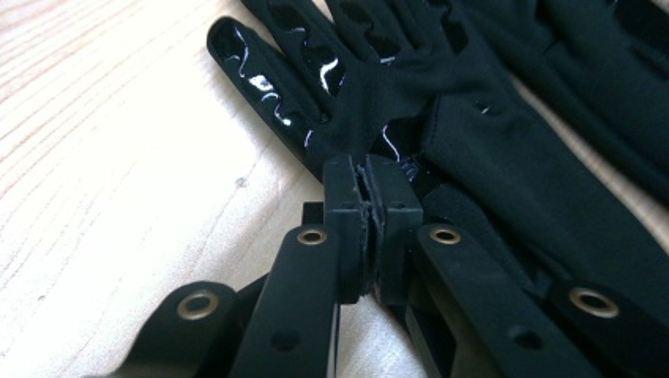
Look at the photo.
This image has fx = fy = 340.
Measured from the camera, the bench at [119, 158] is 11.0 cm away.
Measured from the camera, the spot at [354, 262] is 8.0 cm away.
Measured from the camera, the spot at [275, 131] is 10.9 cm away.
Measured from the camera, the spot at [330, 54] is 12.0 cm away.
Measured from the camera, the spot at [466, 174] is 10.6 cm away.
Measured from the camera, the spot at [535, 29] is 14.3 cm away.
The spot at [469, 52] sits 13.6 cm from the camera.
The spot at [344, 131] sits 10.7 cm from the camera.
